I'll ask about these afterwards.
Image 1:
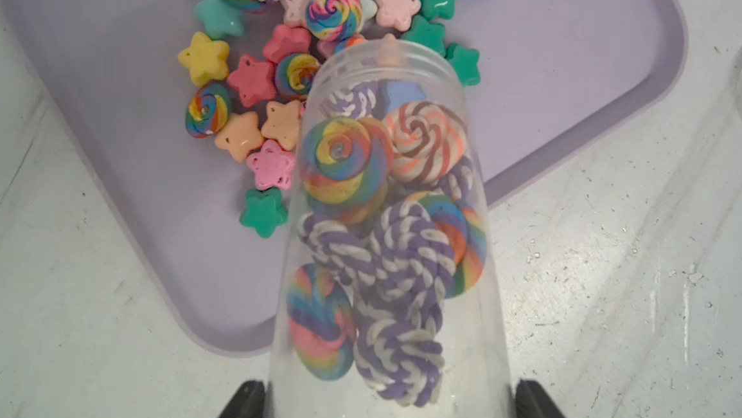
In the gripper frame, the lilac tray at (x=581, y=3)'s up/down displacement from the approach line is 50 mm up.
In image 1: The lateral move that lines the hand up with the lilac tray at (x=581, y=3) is 109 mm right.
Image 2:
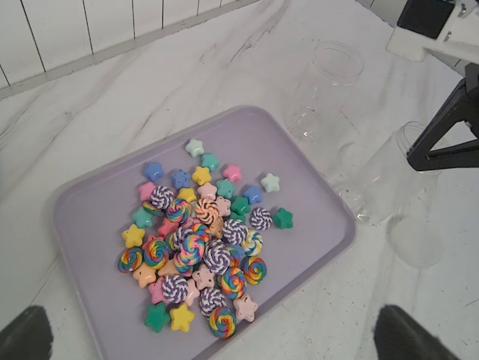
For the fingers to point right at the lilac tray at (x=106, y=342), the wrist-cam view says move down.
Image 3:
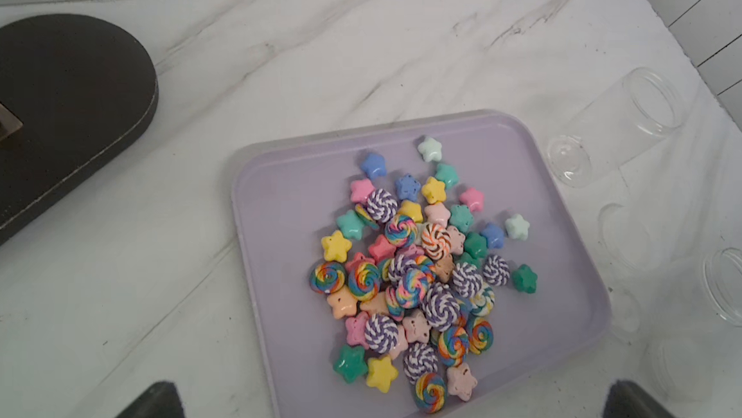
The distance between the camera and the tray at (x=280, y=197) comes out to 341 mm.
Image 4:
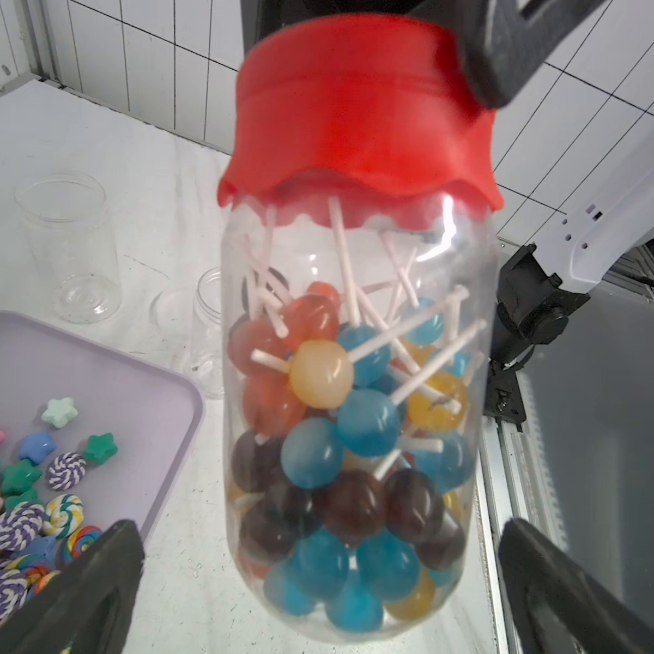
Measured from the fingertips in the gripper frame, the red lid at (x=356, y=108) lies 7 mm right, 91 mm up and 13 mm forward.
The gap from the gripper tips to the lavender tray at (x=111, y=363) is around 311 mm.
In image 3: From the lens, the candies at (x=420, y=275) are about 324 mm away.
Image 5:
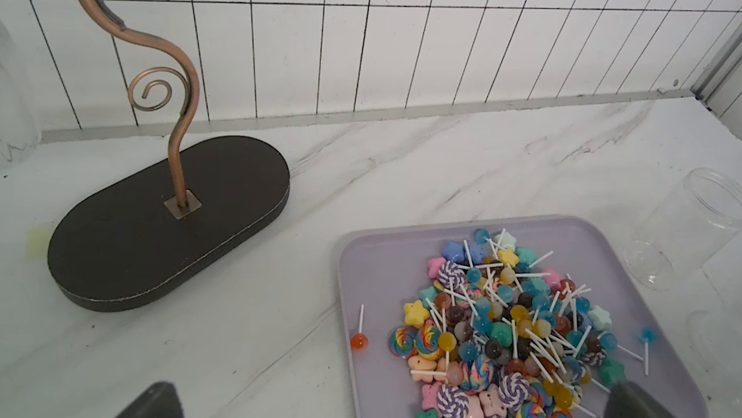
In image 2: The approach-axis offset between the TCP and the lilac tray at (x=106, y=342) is 125 mm.
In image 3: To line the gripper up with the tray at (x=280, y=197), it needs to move 81 mm left.
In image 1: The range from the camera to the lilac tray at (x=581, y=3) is 241 mm.
